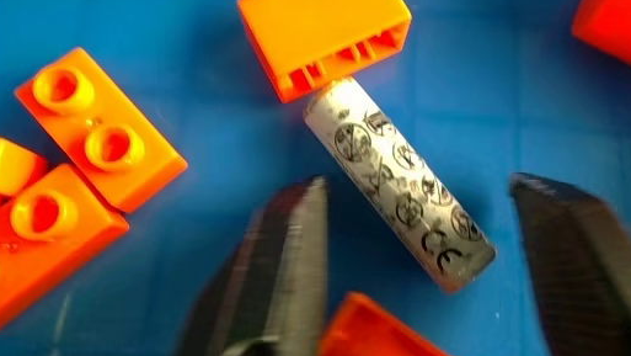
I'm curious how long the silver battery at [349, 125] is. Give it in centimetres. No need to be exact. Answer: Somewhere around 5 centimetres.
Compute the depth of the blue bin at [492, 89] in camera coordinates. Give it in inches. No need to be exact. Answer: Maybe 5 inches.
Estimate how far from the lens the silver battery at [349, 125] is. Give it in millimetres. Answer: Roughly 104 millimetres from the viewpoint.
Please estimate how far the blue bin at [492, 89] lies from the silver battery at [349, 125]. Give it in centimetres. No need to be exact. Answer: My estimate is 4 centimetres.
